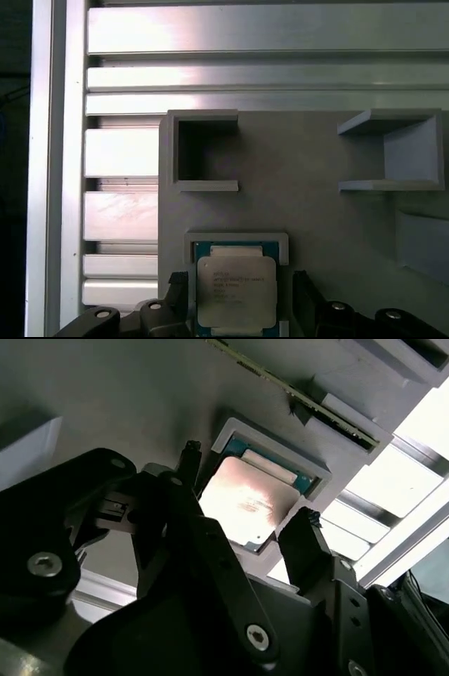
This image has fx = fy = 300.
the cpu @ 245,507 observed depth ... 149 millimeters
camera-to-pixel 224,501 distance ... 148 millimeters
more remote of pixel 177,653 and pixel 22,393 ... pixel 22,393
